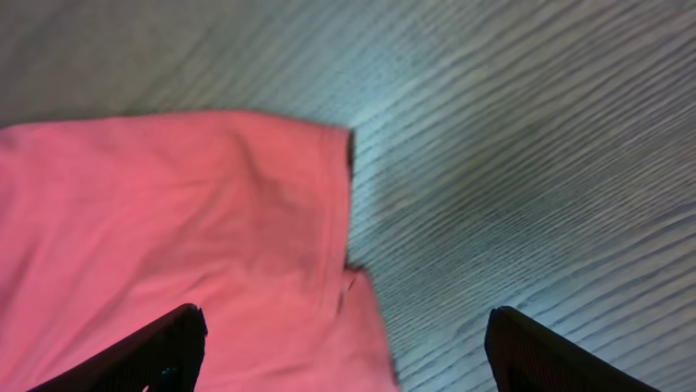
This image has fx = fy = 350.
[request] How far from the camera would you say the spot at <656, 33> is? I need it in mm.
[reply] 204
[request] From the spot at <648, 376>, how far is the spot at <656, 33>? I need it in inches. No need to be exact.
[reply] 9
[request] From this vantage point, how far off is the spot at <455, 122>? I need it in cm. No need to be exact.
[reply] 23
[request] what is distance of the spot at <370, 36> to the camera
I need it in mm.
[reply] 237
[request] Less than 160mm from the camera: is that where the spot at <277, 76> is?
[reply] No
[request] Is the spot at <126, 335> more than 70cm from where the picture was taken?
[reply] No
